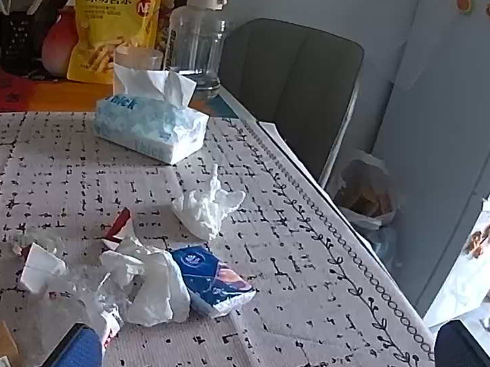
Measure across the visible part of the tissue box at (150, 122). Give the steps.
Actual size ≈ 7.4 cm
Edge pixels: (142, 152), (157, 99)
Size in pixels = √((157 - 142)² + (152 - 99)²) = 55 px
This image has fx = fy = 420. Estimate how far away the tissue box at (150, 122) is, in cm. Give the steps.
Distance from the camera = focal length × actual size / size in pixels = 420 × 7.4 / 55 = 56.5 cm
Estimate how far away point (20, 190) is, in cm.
41.4
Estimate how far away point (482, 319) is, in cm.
156.7
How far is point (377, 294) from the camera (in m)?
0.404
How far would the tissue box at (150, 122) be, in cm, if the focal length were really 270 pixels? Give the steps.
Distance from the camera = focal length × actual size / size in pixels = 270 × 7.4 / 55 = 36.3 cm
